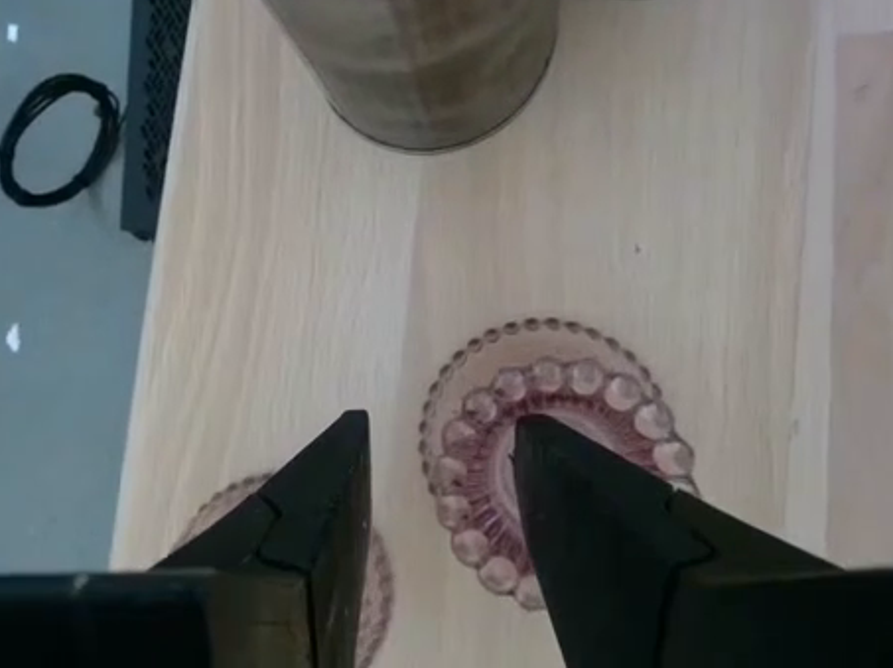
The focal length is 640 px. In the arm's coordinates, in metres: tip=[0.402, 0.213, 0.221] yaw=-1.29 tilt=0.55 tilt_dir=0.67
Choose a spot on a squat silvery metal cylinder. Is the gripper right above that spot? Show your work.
Squat silvery metal cylinder: at (422, 34)
Where the gripper would land: (475, 427)
Gap right in the image ≈ -0.003 m
Gap up in the image ≈ 0.080 m
Image right, in the arm's axes = (cos(yaw), sin(yaw)) = (cos(-1.29), sin(-1.29)) = (0.277, -0.961)
Image up, in the arm's axes = (-sin(yaw), cos(yaw)) = (0.961, 0.277)
Move = gap right × image right + gap up × image up = -0.003 × (0.277, -0.961) + 0.080 × (0.961, 0.277) = (0.076, 0.025) m
New position = tip + move = (0.402, 0.213) + (0.076, 0.025) = (0.478, 0.238) m
Length of the move = √(0.076² + 0.025²) = 0.080 m
Lined up (within 0.02 m)? 0.080 ≥ 0.02, so no
